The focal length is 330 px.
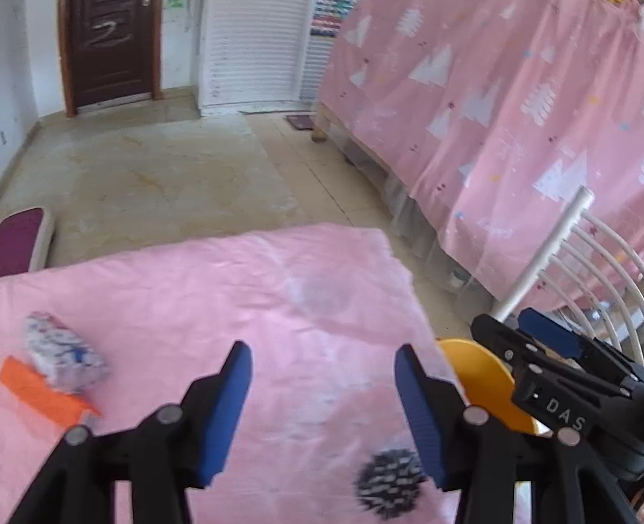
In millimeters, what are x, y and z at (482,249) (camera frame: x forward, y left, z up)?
(1119, -590, 50)

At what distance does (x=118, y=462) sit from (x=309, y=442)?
0.152 metres

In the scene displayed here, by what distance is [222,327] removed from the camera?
235 mm

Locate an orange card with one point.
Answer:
(44, 391)

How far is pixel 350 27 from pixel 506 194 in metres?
1.302

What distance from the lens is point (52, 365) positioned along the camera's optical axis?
148 mm

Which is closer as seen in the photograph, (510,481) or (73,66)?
(510,481)

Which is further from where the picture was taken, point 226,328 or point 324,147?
point 324,147

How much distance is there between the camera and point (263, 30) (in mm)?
1880

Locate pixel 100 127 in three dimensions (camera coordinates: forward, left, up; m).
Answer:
(1.918, 1.643, 1.016)

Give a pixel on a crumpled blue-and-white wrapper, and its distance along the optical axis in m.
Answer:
(68,356), 0.159 m

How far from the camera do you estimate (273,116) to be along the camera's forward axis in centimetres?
231.0

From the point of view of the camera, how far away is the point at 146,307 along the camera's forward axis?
0.778ft

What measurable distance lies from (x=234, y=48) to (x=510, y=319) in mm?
2293

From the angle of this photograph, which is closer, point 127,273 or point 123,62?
point 127,273

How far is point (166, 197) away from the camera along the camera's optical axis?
4.895ft

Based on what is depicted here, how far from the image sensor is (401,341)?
0.845 ft

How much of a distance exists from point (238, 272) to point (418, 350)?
162mm

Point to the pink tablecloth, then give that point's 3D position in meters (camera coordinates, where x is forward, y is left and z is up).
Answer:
(156, 322), at (0.230, 0.128, -0.046)

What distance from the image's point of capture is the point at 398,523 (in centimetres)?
15.5
